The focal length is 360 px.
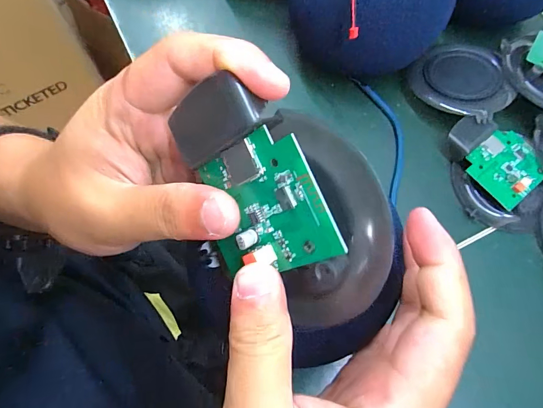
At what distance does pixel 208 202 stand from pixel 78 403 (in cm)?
20.5

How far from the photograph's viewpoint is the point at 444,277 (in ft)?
0.444

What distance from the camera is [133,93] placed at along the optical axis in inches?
5.73

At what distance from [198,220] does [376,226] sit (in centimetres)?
7.0

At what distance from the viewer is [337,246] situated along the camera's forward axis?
0.125 metres

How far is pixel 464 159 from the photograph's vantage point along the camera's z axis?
0.298 m

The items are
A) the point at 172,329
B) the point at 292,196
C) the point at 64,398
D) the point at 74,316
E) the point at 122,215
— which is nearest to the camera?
the point at 292,196

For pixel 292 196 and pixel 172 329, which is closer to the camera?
pixel 292 196

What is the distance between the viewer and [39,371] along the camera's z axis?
9.36 inches

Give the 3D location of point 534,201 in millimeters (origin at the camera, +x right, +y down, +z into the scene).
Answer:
(212, -2, 289)

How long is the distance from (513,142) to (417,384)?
0.260 m

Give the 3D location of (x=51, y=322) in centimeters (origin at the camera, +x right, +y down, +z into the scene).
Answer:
(-16.4, 8.8, 26.6)

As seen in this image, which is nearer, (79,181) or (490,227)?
(79,181)

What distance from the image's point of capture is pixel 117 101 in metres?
0.150

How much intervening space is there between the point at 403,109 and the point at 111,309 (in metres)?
0.333

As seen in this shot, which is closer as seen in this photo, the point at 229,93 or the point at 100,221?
the point at 229,93

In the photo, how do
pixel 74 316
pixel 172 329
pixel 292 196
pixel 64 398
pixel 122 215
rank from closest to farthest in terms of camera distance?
pixel 292 196 → pixel 122 215 → pixel 64 398 → pixel 74 316 → pixel 172 329

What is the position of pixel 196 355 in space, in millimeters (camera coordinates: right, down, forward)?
(-86, 172, 408)

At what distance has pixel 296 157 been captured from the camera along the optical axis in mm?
127

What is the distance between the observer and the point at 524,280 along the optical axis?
0.277 m

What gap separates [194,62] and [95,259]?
0.328 meters

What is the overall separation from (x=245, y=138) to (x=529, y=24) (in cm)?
36.5

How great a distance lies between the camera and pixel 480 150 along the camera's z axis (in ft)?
0.970
